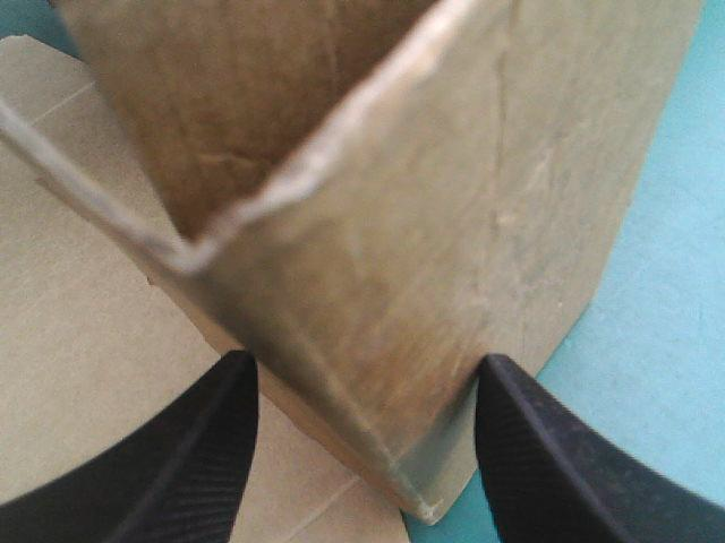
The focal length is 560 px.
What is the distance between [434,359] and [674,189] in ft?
0.595

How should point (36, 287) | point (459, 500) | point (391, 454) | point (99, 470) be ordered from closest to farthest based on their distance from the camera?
point (99, 470) → point (391, 454) → point (459, 500) → point (36, 287)

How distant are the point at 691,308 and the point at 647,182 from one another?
0.187 feet

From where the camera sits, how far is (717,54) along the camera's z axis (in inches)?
10.28

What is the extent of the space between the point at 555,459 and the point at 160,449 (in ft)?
0.183

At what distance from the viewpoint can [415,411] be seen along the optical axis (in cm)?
11.0

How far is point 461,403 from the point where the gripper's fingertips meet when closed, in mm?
25

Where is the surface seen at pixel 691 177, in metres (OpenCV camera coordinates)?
(0.138, -0.029, 0.236)

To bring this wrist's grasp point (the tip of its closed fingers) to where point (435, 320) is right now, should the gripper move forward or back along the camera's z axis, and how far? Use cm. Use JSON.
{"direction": "back", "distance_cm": 2.8}

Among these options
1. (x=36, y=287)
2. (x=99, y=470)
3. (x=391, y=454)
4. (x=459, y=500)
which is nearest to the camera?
(x=99, y=470)

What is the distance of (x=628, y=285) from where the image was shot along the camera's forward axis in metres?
0.220

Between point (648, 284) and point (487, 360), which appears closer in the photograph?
point (487, 360)

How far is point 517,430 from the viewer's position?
0.095 m

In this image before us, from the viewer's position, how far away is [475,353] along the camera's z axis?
4.76 inches

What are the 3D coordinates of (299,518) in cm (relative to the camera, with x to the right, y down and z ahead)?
(-2.2, 9.8, 20.2)

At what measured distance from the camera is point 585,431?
0.289 ft

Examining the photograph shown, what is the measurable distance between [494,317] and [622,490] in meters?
0.050

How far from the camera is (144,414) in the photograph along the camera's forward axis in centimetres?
23.1

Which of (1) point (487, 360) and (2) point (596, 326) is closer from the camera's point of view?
(1) point (487, 360)

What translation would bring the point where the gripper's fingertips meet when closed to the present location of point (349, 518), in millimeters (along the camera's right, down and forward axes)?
(-6, 65, 77)

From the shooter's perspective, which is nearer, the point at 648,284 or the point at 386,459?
the point at 386,459

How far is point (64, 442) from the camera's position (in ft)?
0.759

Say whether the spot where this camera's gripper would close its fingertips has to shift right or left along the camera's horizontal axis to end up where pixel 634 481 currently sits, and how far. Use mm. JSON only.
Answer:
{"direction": "right", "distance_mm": 35}

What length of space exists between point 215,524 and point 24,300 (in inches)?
8.71

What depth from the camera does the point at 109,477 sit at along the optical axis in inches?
2.85

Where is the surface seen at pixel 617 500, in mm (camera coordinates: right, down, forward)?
(31, 31, 69)

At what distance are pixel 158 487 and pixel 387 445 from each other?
50mm
